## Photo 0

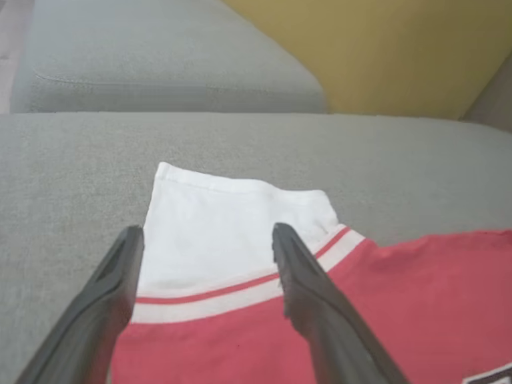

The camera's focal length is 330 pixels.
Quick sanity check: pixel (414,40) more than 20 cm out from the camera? Yes.
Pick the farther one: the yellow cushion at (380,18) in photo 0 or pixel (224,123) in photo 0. The yellow cushion at (380,18) in photo 0.
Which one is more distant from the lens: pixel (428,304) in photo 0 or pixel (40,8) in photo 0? Pixel (40,8) in photo 0.
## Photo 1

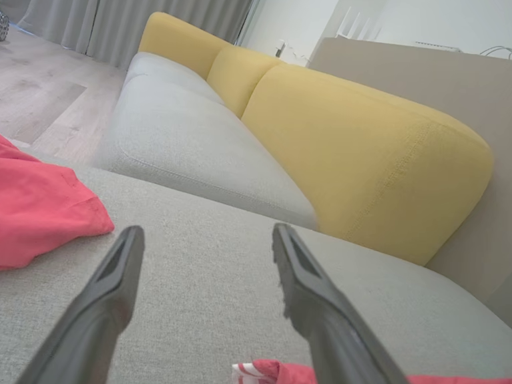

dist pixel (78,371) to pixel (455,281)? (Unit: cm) 100.1 cm.
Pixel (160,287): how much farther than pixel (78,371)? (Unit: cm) 24.3 cm.
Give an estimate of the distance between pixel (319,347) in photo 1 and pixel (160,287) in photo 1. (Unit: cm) 25.5 cm.
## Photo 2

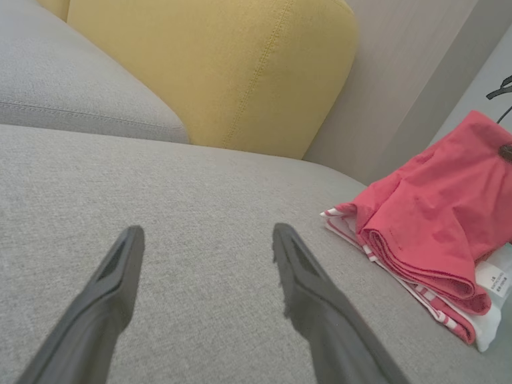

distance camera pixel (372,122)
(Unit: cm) 77.4 cm.
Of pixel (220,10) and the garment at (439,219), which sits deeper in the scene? Pixel (220,10).
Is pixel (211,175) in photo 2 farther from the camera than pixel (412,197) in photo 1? No.
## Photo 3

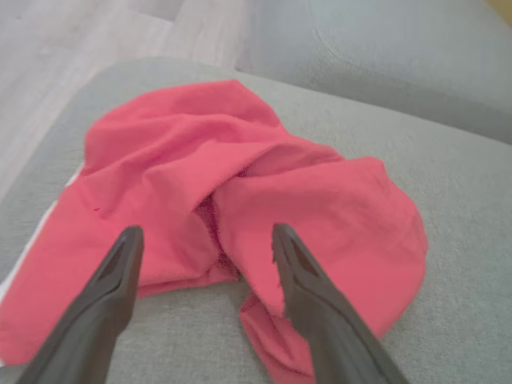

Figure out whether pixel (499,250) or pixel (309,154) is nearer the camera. Pixel (309,154).
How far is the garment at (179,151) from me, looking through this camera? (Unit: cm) 19.3 cm.
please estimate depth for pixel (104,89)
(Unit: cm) 27.6 cm.
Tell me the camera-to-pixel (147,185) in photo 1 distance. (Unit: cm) 47.1 cm.
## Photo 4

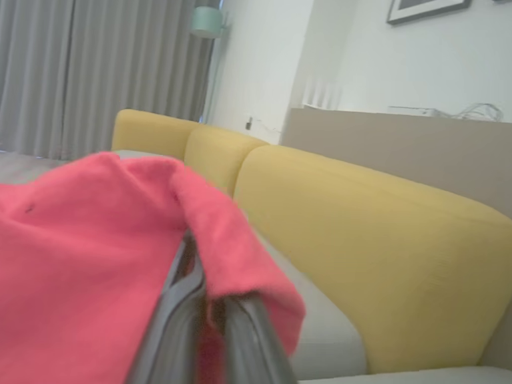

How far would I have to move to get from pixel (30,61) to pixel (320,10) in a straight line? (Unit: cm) 248.8 cm.
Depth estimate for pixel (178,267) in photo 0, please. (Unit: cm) 18.8 cm.
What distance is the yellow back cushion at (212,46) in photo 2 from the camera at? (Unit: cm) 65.2 cm.
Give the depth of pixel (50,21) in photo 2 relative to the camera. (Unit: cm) 82.9 cm.
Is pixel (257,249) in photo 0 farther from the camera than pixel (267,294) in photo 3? Yes.
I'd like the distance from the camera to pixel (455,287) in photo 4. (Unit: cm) 75.0 cm.
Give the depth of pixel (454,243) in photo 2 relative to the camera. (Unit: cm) 32.8 cm.
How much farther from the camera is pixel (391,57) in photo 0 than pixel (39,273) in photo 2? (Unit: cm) 46.1 cm.
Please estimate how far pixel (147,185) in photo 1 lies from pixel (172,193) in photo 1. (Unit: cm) 4.0 cm.
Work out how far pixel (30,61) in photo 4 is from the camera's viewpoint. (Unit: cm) 260.4 cm.
